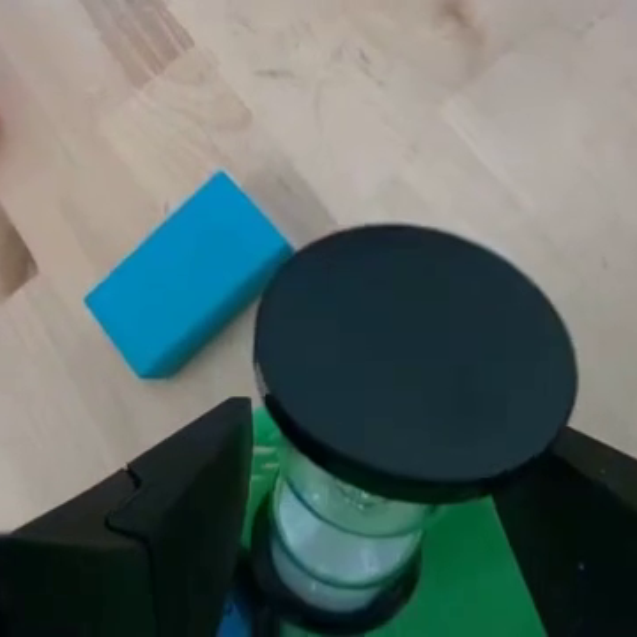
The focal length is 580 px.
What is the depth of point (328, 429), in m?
0.07
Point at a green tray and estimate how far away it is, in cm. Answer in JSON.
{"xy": [471, 600], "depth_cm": 16.8}
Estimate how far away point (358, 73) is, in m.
0.20
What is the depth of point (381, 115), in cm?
19.6
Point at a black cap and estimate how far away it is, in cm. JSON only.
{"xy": [416, 354], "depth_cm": 7.5}
